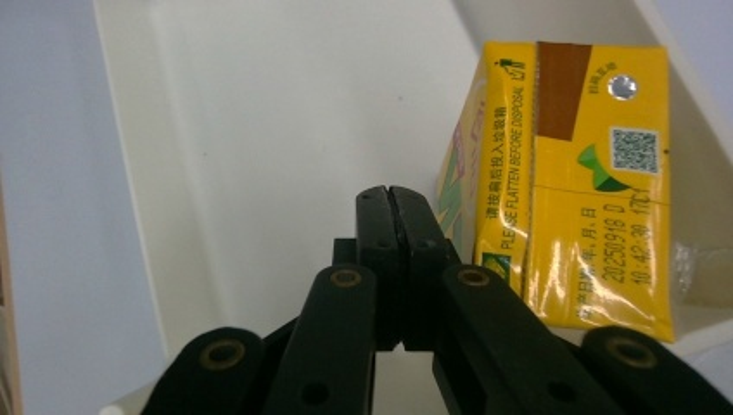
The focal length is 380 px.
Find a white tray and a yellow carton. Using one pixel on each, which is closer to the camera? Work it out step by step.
White tray: pixel (289, 102), depth ≈ 20.5 cm
Yellow carton: pixel (569, 95), depth ≈ 8.6 cm
Comparison: 8.6 < 20.5
Closer: yellow carton
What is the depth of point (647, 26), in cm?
11.3
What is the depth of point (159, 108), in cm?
20.5
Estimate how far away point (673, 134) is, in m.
0.116
